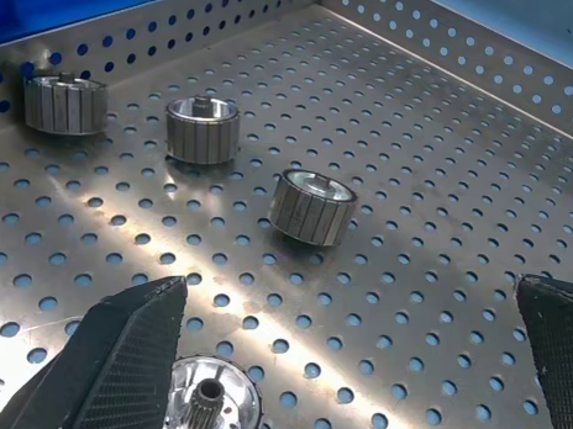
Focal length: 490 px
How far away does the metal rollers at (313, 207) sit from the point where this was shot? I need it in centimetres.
22.2 cm from the camera.

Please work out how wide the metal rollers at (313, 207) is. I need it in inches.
roughly 1.5 in

